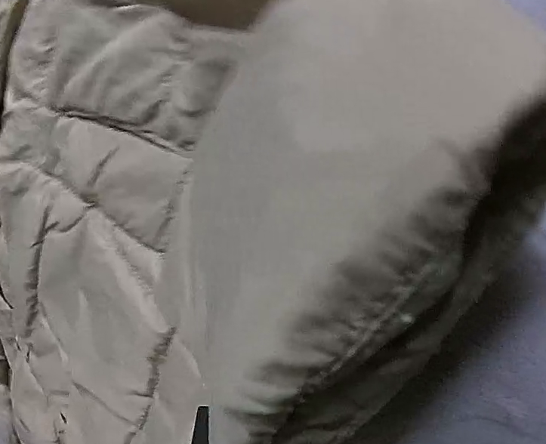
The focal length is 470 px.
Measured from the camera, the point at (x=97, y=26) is 18 cm away.
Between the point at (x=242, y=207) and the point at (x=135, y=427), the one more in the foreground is the point at (x=242, y=207).
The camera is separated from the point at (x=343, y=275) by 7 cm.
